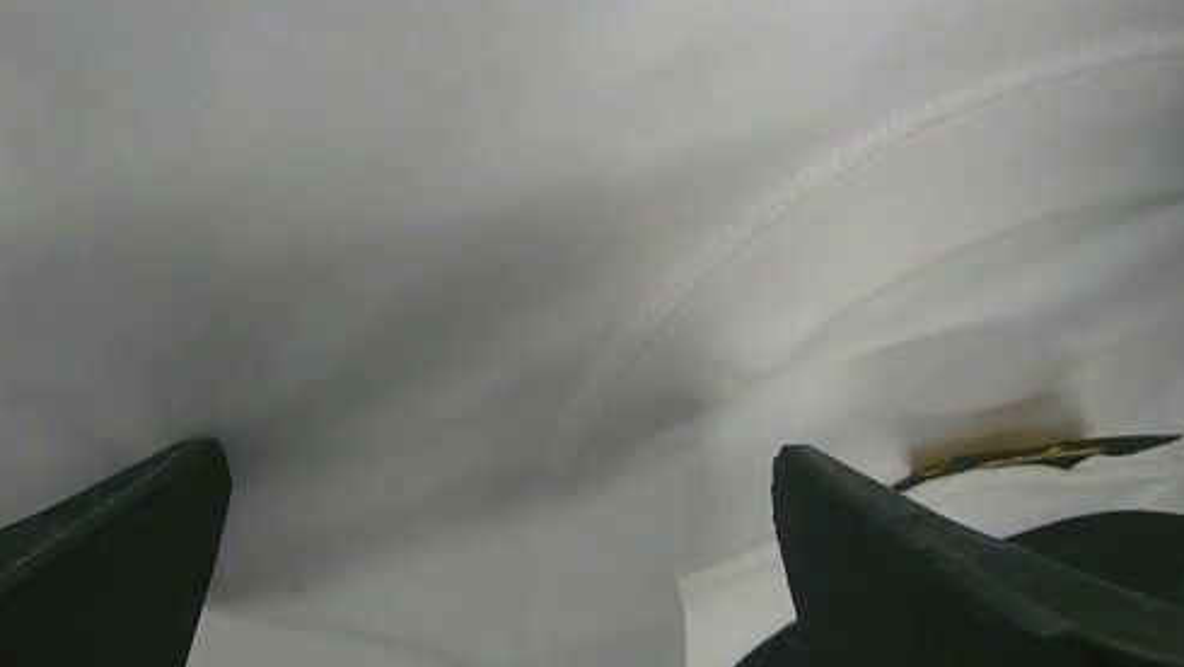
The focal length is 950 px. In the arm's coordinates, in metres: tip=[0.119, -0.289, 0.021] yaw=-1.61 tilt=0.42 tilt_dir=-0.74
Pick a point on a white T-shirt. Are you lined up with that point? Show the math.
White T-shirt: at (511, 146)
Where the gripper would land: (480, 437)
Error right in the picture ~ 0.004 m
Error up in the picture ~ 0.049 m
Picture right, in the arm's axes = (cos(yaw), sin(yaw)) = (cos(-1.61), sin(-1.61)) = (-0.039, -0.999)
Picture up, in the arm's axes = (-sin(yaw), cos(yaw)) = (0.999, -0.039)
Move = error right * picture right + error up * picture up = 0.004 * (-0.039, -0.999) + 0.049 * (0.999, -0.039) = (0.049, -0.006) m
Target = tip + move = (0.119, -0.289) + (0.049, -0.006) = (0.168, -0.295) m
Distance to move = sqrt(0.049**2 + (-0.006)**2) = 0.049 m
Lined up (within 0.02 m)? 0.049 >= 0.02, so no
